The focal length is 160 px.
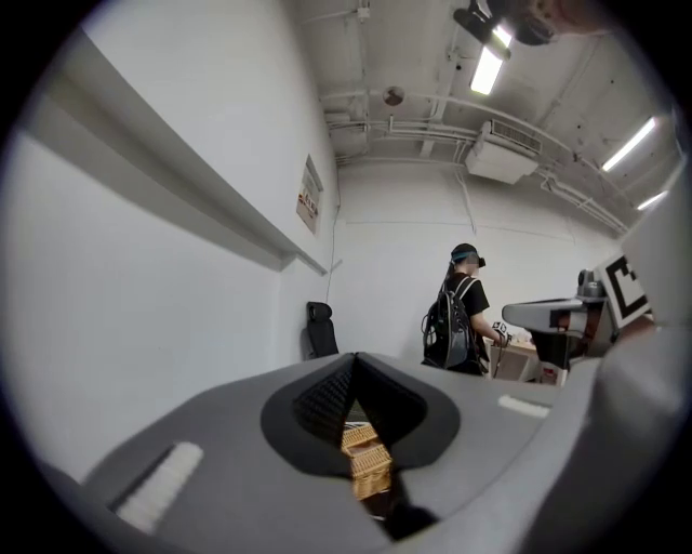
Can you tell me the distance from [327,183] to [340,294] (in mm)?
1190

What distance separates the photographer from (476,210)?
1.730m

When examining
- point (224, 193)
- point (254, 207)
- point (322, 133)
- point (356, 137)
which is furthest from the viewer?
point (356, 137)

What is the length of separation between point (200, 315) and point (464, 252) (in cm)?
146.5

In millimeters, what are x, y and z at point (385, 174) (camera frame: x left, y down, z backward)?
(-506, -1338, -1944)

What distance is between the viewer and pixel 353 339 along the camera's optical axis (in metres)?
1.647

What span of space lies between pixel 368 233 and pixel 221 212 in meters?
1.503

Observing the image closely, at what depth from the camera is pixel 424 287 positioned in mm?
1657

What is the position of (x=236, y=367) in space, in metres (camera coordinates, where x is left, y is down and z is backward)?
(0.534, 0.446, -0.629)

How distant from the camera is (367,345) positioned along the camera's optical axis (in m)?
1.620

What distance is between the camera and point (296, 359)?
1.060 m

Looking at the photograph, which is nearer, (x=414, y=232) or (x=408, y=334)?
(x=408, y=334)

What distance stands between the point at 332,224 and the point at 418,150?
1.667 meters

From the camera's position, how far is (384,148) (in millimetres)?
1915

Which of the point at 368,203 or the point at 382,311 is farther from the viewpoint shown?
the point at 368,203

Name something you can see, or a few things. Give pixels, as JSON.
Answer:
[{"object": "box", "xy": [368, 466]}]

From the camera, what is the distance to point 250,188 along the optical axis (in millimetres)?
531

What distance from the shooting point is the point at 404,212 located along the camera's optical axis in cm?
182.7
